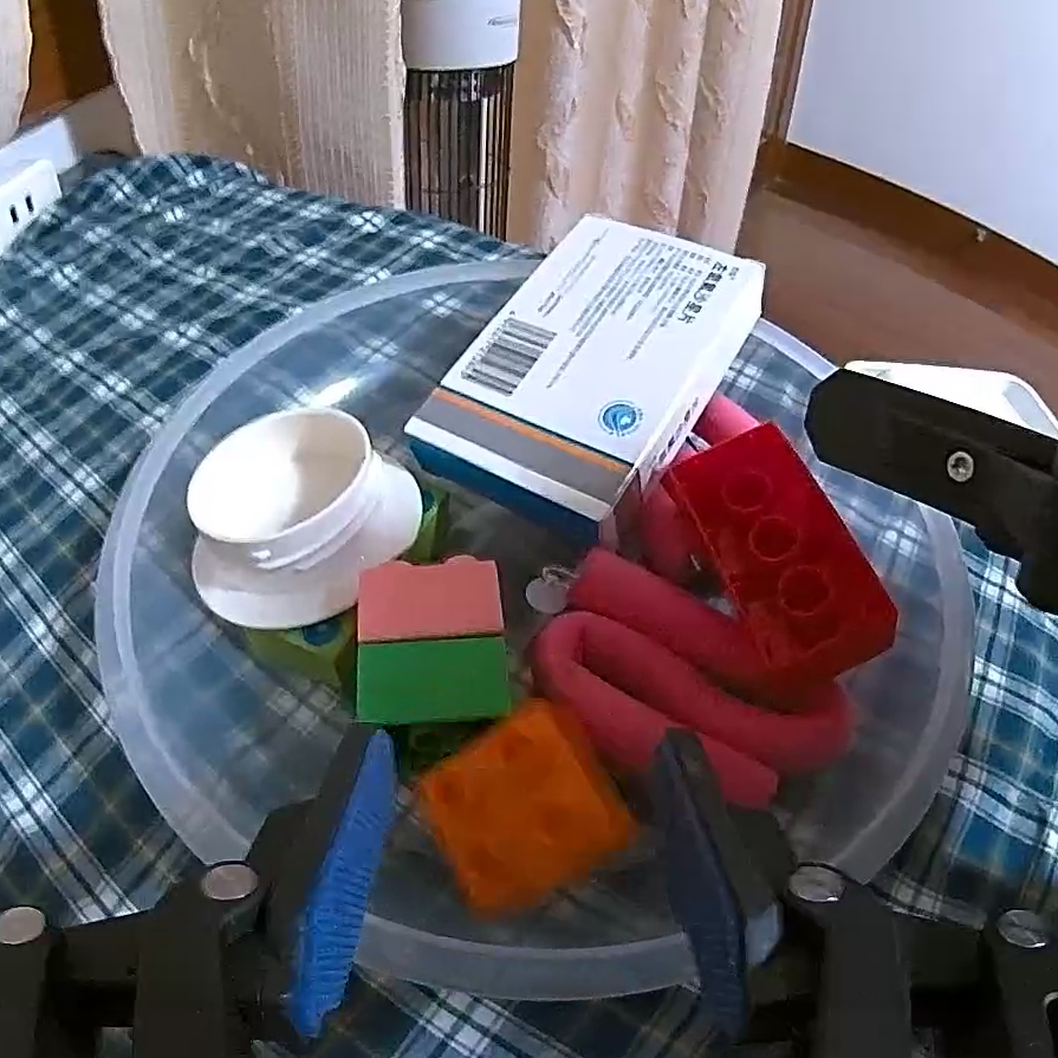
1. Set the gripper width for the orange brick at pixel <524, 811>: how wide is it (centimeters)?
3.5
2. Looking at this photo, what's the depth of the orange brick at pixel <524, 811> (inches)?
5.2
